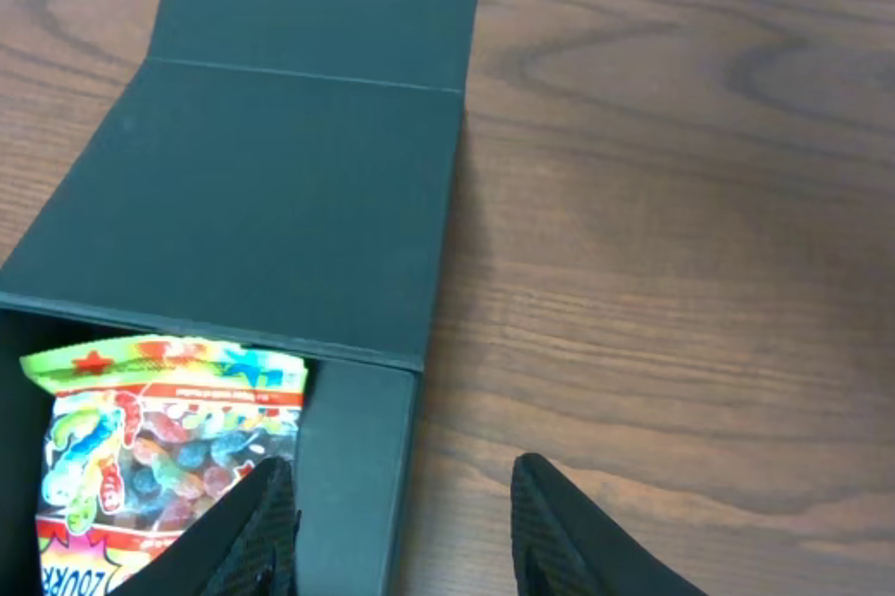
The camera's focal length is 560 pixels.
* **sideways alignment to the lid at x=383, y=35:** left: 0.9 cm
* **depth at the lid at x=383, y=35:** 34.1 cm
* **fingers-to-lid at x=383, y=35 vertical offset, tool frame:** up: 7.3 cm
